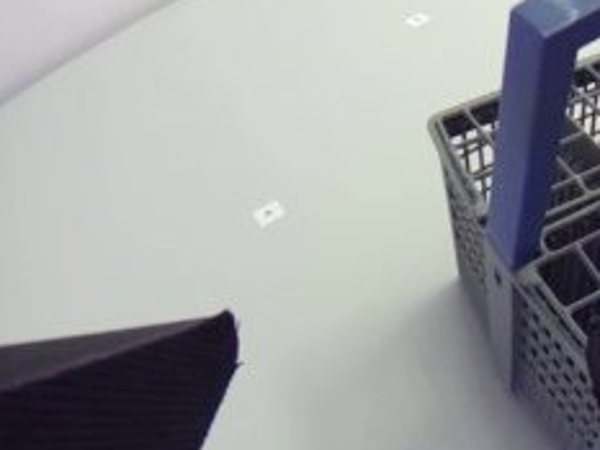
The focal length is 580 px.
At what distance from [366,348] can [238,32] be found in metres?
0.366

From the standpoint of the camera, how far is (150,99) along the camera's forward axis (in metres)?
0.520

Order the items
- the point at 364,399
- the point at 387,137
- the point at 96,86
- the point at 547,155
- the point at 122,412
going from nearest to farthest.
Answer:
the point at 122,412 < the point at 547,155 < the point at 364,399 < the point at 387,137 < the point at 96,86

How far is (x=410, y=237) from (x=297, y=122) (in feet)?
0.477

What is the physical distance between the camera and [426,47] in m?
0.461

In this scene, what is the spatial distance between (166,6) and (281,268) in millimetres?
441

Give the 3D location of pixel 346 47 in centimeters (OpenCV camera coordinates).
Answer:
(3.7, -15.3, 48.8)

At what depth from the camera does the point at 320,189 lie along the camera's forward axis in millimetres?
393

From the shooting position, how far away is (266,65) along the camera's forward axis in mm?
501

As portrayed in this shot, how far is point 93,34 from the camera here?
0.632 m

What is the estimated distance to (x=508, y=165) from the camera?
0.154m

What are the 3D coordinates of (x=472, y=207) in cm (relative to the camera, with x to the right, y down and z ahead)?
(6.4, -0.6, 21.1)

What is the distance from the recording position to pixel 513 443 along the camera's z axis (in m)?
0.255

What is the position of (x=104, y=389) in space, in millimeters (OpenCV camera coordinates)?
(-26, 22, 72)

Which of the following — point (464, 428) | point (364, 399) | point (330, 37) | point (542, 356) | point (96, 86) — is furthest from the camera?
point (96, 86)

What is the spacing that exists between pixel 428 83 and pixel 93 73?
0.359 m

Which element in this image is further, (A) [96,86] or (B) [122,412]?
(A) [96,86]

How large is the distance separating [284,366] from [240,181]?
0.152 metres

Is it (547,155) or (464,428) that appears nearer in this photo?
(547,155)

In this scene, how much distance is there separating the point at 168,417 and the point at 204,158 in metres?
0.372

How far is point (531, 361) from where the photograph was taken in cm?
20.4

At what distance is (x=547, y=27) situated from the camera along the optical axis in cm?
11.7

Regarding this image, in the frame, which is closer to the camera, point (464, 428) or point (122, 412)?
point (122, 412)
